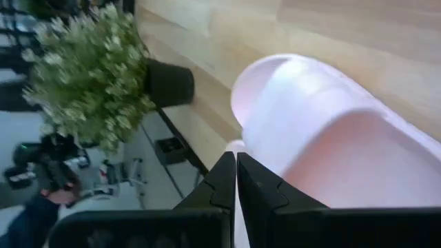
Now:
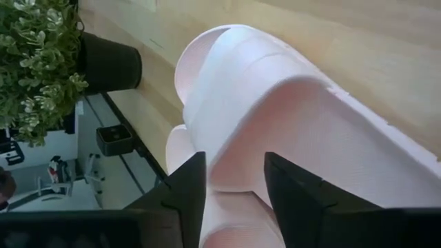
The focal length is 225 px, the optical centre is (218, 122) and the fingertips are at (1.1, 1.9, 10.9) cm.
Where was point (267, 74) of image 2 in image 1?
[327, 105]
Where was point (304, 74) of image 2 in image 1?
[362, 106]
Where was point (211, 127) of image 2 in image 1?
[274, 148]
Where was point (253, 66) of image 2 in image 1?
[313, 97]
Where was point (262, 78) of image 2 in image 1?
[322, 108]
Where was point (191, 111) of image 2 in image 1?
[252, 134]
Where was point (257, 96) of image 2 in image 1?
[318, 125]
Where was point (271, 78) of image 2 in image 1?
[331, 109]
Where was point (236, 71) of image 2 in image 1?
[297, 102]
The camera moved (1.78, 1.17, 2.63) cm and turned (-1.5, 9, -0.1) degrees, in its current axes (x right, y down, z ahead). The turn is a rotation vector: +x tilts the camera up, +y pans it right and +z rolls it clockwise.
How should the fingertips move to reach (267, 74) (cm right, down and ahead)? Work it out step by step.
Same point in image 1: (327, 105)
Lens distortion: small
Corrected for the turn = (327, 105) rotated by (1.5, -9, 0.1) degrees = (286, 100)
Disparity in y = 100 − 74 = 26 px
Pixels from centre = 100 − 122 = -22 px
Depth = (focal length × move down − pixels from centre × move ahead) / disparity = (225 × 1.17 − (-22) × 2.63) / 26 = (263.25 − (-57.86)) / 26 = 321.11 / 26 = 12.4 cm
Right of the camera = (x − centre x) × depth / focal length = (267 − 218) × 12.4 / 225 = 2.7 cm
Down from the camera = (y − centre y) × depth / focal length = (74 − 122) × 12.4 / 225 = -2.6 cm
Offset = (right, down, depth) − fingertips = (2.7, -2.6, 12.4) − (1.1, 1.9, 10.9) = (1.6, -4.5, 1.5) cm
Between the fingers? no
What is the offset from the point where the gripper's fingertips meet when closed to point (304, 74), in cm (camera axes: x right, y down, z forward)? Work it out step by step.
Same point in image 1: (362, 106)
Lens distortion: small
Corrected for the turn = (362, 106) rotated by (1.5, -9, 0.1) degrees = (317, 102)
Disparity in y = 102 − 74 = 28 px
Pixels from centre = 102 − 122 = -20 px
Depth = (focal length × move down − pixels from centre × move ahead) / disparity = (225 × 1.17 − (-20) × 2.63) / 28 = (263.25 − (-52.6)) / 28 = 315.85 / 28 = 11.3 cm
Right of the camera = (x − centre x) × depth / focal length = (304 − 218) × 11.3 / 225 = 4.3 cm
Down from the camera = (y − centre y) × depth / focal length = (74 − 122) × 11.3 / 225 = -2.4 cm
Offset = (right, down, depth) − fingertips = (4.3, -2.4, 11.3) − (1.1, 1.9, 10.9) = (3.2, -4.3, 0.4) cm
Between the fingers? no
